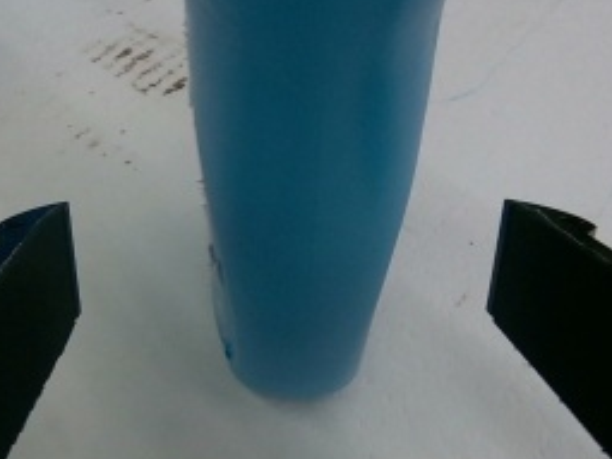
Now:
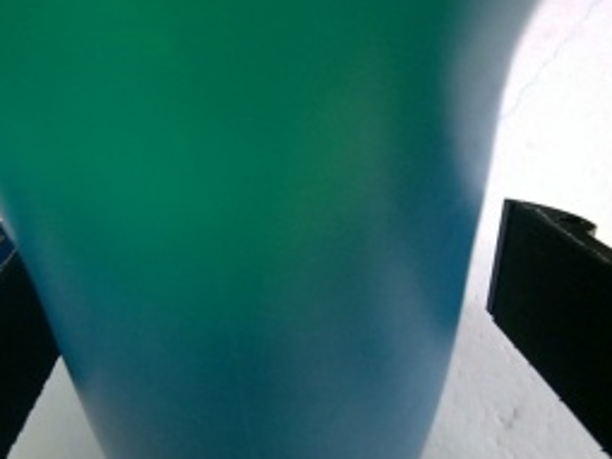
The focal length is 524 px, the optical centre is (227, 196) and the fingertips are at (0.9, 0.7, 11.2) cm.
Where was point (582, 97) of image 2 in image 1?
[537, 76]
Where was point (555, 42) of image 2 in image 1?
[523, 30]
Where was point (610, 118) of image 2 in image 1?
[558, 95]
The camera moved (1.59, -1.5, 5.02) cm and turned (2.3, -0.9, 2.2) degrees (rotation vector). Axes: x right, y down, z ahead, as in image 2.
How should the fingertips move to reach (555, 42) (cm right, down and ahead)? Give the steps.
In image 1: (523, 30)
Lens distortion: small
Corrected for the turn = (523, 30) rotated by (-2.3, 0.9, -2.2) degrees = (524, 40)
Parallax in x = 524 - 555 = -31 px
Pixels from centre = 524 - 227 = 297 px
Depth = (focal length * move right - pixels from centre * move ahead) / parallax = (524 * 1.59 - 297 * 5.02) / (-31) = (833.16 - 1490.94) / (-31) = -657.78 / (-31) = 21.2 cm
Right of the camera = (x - centre x) * depth / focal length = (555 - 227) * 21.2 / 524 = 13.3 cm
Down from the camera = (y - centre y) * depth / focal length = (42 - 196) * 21.2 / 524 = -6.2 cm
Offset = (right, down, depth) - fingertips = (13.3, -6.2, 21.2) - (0.9, 0.7, 11.2) = (12.4, -6.9, 10.0) cm
Between the fingers? no
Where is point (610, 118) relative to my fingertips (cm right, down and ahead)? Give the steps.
In image 1: (558, 95)
Lens distortion: small
Corrected for the turn = (558, 95) rotated by (-2.3, 0.9, -2.2) degrees = (563, 103)
Parallax in x = 563 - 610 = -47 px
Pixels from centre = 563 - 227 = 336 px
Depth = (focal length * move right - pixels from centre * move ahead) / parallax = (524 * 1.59 - 336 * 5.02) / (-47) = (833.16 - 1686.72) / (-47) = -853.56 / (-47) = 18.2 cm
Right of the camera ≈ 13.5 cm
Down from the camera ≈ -2.7 cm
Offset = (right, down, depth) - fingertips = (13.5, -2.7, 18.2) - (0.9, 0.7, 11.2) = (12.6, -3.4, 7.0) cm
Between the fingers? no
